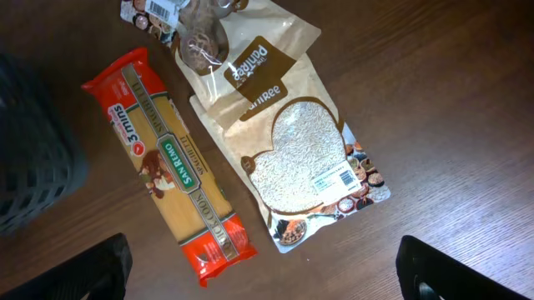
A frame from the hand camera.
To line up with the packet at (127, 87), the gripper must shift left.
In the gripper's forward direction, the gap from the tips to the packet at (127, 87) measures 27.1 centimeters.
